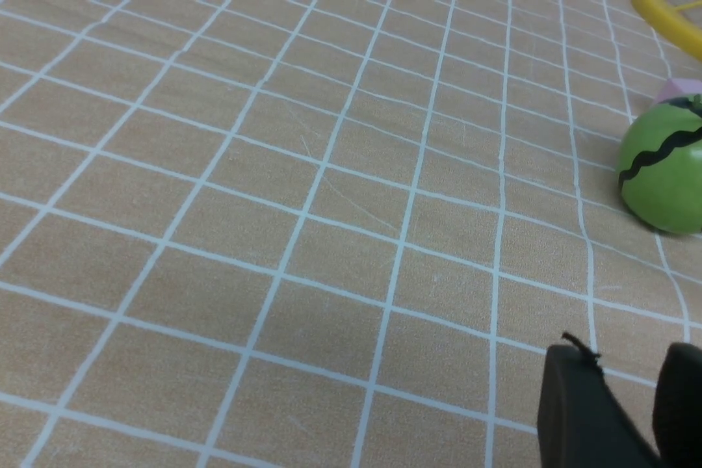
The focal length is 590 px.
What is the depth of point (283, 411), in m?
0.204
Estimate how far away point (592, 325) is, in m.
0.272
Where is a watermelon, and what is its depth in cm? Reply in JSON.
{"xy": [694, 158], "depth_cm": 29.4}
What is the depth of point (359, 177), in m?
0.297
